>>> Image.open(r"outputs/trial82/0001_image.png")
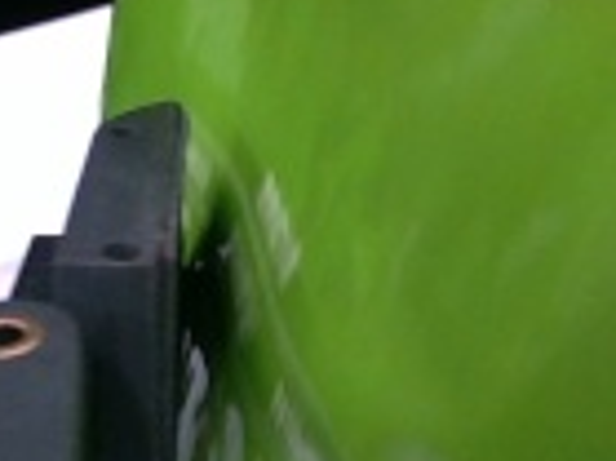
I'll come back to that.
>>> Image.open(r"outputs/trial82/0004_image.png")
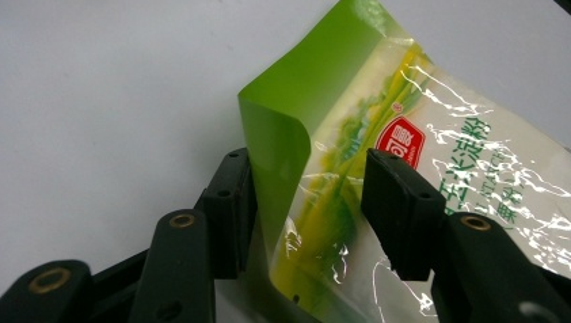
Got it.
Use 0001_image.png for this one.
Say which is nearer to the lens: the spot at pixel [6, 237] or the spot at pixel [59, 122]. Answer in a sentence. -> The nearer one is the spot at pixel [6, 237].
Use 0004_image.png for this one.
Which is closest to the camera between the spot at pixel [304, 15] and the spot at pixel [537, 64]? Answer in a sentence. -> The spot at pixel [304, 15] is closer.
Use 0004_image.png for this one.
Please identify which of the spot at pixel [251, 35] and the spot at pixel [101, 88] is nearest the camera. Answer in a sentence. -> The spot at pixel [101, 88] is closest.
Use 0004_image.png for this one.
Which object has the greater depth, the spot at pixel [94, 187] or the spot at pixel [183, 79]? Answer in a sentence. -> The spot at pixel [183, 79], it's more distant.
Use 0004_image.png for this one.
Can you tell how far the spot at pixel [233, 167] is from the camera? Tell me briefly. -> About 9.0 centimeters from the camera.
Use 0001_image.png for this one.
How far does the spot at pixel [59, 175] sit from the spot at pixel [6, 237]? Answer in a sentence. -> The distance is about 4.0 centimeters.
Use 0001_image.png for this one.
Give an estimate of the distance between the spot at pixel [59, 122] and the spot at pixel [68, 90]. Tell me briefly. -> Just about 2.4 centimeters.
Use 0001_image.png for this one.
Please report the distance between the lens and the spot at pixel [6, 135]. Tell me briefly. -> About 40.2 centimeters.
